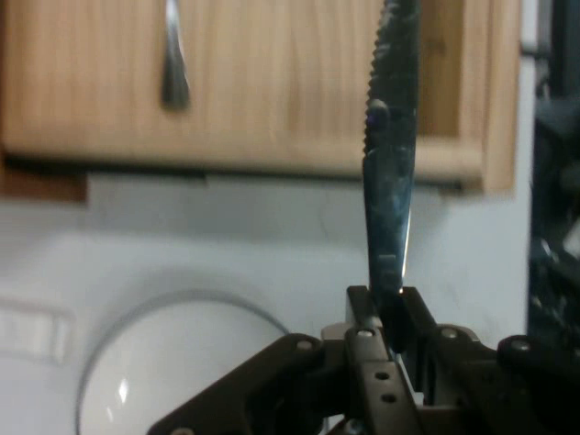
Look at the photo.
- serrated knife visible?
- Yes.
- I'd like the distance from the camera to the spot at pixel (515, 328). Use centimetres.
- Approximately 40.2 cm.
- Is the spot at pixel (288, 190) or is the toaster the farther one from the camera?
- This photo doesn't show any toaster.
- How do the spot at pixel (249, 330) and the spot at pixel (570, 119) compare, which is closer to the camera?
- The spot at pixel (249, 330).
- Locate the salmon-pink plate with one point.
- I'd need a view that shows the salmon-pink plate, and this one doesn't.
- Where in the image can you see the plate?
- (171, 364)
